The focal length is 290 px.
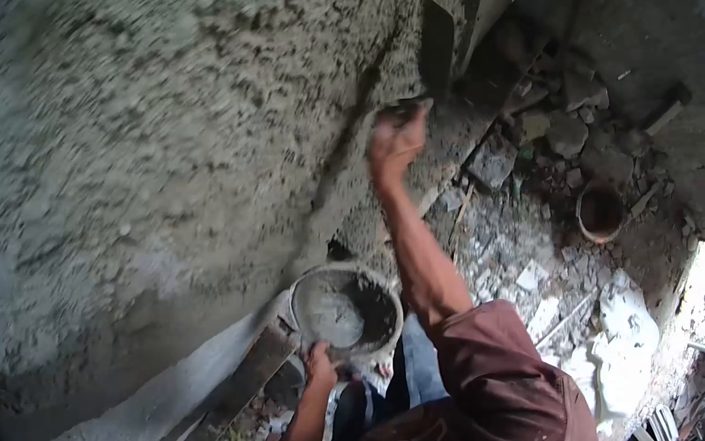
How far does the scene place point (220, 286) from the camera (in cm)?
43.1

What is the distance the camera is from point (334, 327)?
0.772m

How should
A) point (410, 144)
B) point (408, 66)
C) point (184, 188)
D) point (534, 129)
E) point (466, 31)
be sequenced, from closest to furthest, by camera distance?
point (184, 188) → point (410, 144) → point (408, 66) → point (466, 31) → point (534, 129)

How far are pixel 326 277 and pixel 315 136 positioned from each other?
437mm

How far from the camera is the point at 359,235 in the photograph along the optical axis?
3.571 ft

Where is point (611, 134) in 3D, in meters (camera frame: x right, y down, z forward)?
(1.156, -0.381, 0.851)

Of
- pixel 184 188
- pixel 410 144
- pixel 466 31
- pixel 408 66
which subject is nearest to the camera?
pixel 184 188

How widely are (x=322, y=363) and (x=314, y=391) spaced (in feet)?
0.207

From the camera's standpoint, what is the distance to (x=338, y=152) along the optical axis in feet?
1.635

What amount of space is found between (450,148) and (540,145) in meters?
0.485

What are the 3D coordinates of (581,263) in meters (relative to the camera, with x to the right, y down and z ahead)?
(1.090, 0.224, 1.046)

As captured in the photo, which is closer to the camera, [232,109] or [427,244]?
[232,109]

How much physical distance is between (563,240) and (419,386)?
100.0 cm

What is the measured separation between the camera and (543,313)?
43.79 inches

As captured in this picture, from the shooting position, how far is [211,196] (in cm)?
25.8

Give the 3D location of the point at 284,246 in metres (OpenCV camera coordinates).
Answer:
(-0.140, 0.054, 0.579)

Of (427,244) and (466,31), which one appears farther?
(466,31)

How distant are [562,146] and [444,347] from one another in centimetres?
115.0

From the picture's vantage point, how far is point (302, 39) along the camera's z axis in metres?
0.207

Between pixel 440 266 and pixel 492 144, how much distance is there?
0.876 metres

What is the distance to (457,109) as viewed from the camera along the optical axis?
3.266 feet

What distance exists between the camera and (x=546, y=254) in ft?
3.608

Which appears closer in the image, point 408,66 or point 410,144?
point 410,144
